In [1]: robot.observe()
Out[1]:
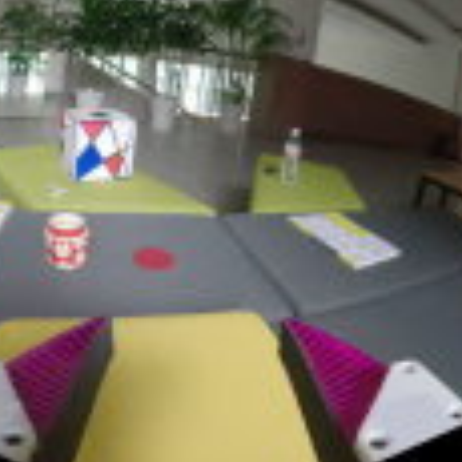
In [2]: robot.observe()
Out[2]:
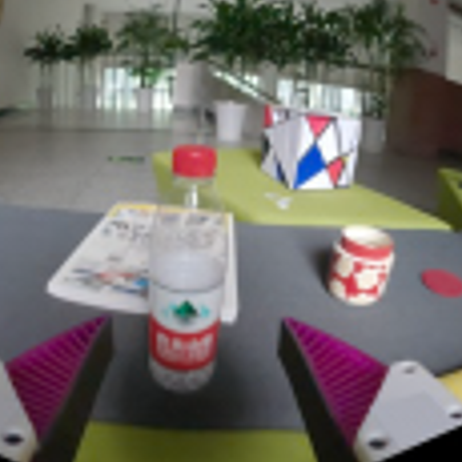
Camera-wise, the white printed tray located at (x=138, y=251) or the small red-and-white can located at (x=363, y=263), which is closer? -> Closer: the small red-and-white can
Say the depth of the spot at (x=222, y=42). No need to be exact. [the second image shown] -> The depth is 326 cm.
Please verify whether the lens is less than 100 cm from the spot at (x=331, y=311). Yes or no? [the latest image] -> yes
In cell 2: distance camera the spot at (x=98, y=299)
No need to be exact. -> 41 cm or so.
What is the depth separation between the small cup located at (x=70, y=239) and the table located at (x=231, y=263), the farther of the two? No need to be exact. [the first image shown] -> Around 19 cm, I think.
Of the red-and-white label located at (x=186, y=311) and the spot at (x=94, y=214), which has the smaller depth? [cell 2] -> Should be the red-and-white label located at (x=186, y=311).
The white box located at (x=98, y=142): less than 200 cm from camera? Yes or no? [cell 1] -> yes
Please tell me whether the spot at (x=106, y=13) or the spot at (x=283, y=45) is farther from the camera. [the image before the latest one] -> The spot at (x=283, y=45) is the more distant one.
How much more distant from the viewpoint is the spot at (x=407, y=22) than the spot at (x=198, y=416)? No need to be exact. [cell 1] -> It's 591 cm farther away.
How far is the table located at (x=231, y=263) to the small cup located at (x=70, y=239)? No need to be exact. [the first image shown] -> approx 37 cm
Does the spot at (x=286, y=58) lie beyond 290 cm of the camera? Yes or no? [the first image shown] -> yes
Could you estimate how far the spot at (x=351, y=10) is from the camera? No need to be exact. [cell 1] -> Depth: 621 cm.
